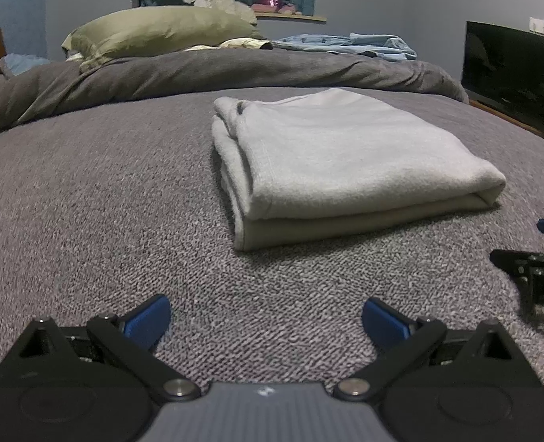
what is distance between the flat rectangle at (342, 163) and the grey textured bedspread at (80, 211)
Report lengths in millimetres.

About 244 mm

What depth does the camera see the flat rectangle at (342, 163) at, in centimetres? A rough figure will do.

About 22 cm

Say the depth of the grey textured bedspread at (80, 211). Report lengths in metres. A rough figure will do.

About 0.25 m

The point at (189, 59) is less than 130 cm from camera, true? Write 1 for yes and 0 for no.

1

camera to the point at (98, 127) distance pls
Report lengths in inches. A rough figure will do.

About 20 in

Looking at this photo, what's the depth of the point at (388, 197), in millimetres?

About 207 mm

